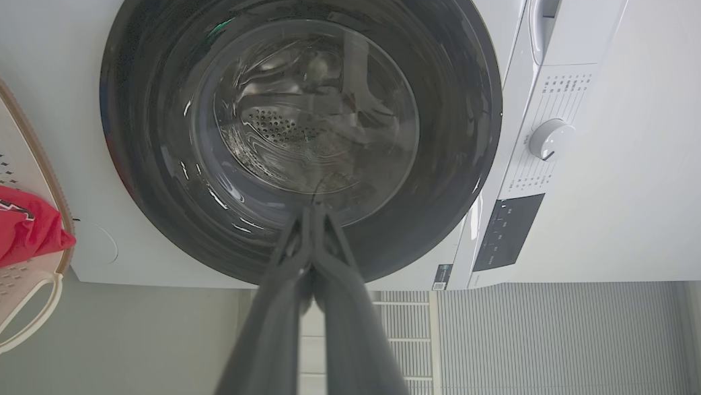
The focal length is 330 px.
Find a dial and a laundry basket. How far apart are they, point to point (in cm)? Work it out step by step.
Dial: at (551, 140), depth ≈ 44.3 cm
Laundry basket: at (21, 170), depth ≈ 41.8 cm
Difference across the image ≈ 70.5 cm
Depth difference = 44.3 − 41.8 = 2.5 cm
Distance = √(difference across the image² + depth difference²) = √(70.5² + 2.5²) = 70.5 cm
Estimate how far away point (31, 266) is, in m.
0.443
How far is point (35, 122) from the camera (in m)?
0.454
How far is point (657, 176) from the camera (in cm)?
50.4
